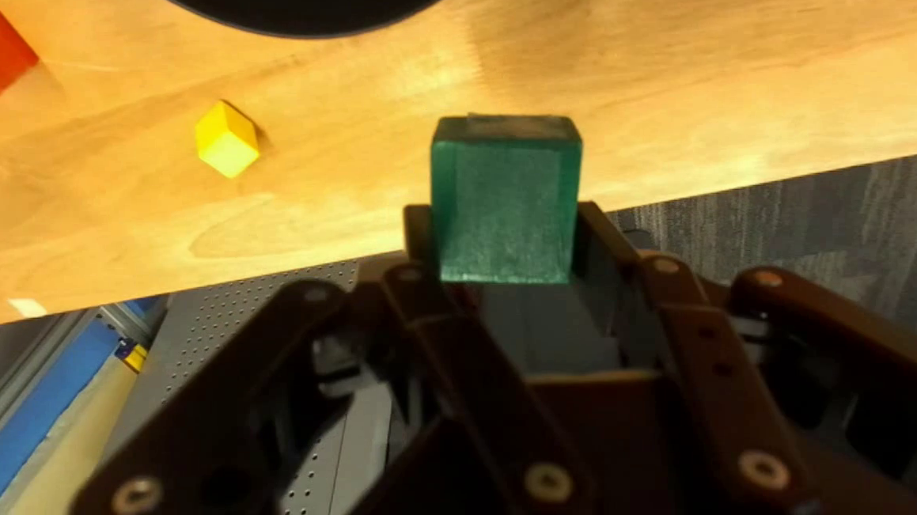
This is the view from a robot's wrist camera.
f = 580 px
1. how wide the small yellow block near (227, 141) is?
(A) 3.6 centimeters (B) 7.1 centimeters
A
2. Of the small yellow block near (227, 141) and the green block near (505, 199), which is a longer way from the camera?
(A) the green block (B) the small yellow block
B
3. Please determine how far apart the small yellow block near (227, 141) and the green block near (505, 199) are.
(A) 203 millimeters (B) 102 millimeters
A
